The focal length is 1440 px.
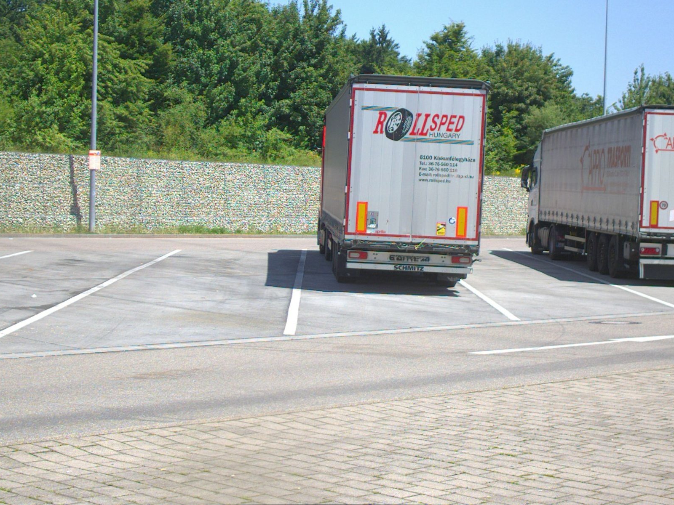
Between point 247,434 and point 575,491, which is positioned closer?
point 575,491

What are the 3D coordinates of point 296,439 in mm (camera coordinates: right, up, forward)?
(-255, -1165, 9052)

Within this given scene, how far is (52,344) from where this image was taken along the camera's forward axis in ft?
55.3

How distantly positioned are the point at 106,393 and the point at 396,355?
4.61 meters

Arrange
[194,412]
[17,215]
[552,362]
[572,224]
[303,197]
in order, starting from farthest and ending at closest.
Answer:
[303,197] > [17,215] > [572,224] > [552,362] > [194,412]

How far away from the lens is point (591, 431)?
9.65m

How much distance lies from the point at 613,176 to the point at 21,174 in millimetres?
19954

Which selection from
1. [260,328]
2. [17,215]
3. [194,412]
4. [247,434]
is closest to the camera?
[247,434]

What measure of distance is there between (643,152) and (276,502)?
2727 centimetres

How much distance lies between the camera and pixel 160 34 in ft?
183

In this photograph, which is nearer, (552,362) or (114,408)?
(114,408)

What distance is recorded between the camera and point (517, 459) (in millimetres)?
8491

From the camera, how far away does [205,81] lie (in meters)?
56.5

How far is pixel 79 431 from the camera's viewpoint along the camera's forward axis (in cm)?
1000

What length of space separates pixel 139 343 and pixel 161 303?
213 inches

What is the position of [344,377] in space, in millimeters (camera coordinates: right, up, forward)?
(69, -1177, 13695)

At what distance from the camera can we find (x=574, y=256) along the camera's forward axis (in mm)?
43183

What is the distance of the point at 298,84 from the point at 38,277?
33.8 metres

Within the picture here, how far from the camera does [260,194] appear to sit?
177 feet

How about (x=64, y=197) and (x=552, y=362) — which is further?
(x=64, y=197)

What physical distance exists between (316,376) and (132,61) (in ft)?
135

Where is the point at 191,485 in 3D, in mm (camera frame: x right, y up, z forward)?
(-750, -1197, 7458)

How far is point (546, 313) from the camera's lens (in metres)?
24.0
